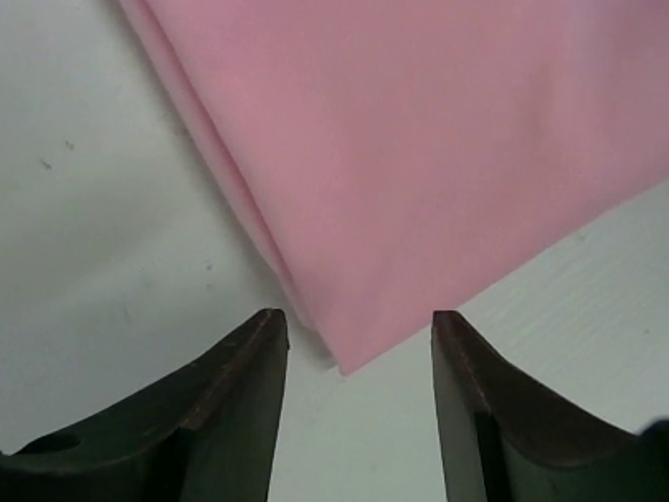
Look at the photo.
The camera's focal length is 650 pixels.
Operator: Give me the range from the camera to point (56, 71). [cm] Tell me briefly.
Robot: The depth of point (56, 71) is 17.3 centimetres.
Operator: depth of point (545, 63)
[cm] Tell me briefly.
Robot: Point (545, 63) is at a depth of 21.1 centimetres.
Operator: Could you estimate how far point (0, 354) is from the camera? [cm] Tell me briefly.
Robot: The depth of point (0, 354) is 19.1 centimetres.
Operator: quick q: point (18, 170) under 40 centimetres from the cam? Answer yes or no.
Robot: Yes.
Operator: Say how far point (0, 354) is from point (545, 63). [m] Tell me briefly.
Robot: Straight-line distance, point (0, 354) to point (545, 63): 0.191 metres.
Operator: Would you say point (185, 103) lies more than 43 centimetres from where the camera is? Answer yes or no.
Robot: No.
